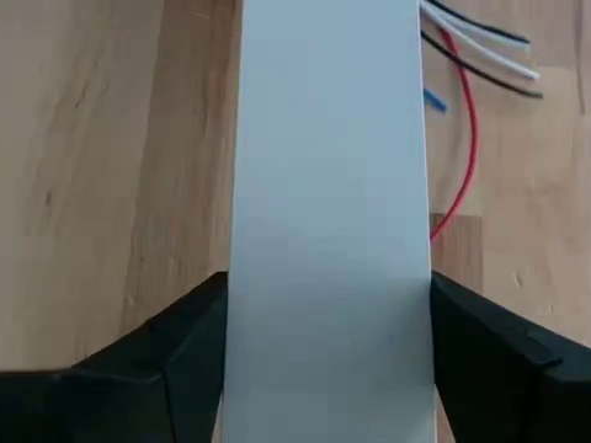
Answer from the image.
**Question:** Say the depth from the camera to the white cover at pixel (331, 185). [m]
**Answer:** 0.09

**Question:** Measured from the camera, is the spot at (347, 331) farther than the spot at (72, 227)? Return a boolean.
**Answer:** False

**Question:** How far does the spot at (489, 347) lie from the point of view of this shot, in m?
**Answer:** 0.07

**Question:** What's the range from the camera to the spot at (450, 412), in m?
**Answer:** 0.09

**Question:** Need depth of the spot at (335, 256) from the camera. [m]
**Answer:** 0.09

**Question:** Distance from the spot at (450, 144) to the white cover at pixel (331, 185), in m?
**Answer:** 0.08

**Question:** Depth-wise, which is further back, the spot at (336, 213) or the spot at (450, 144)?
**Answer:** spot at (450, 144)

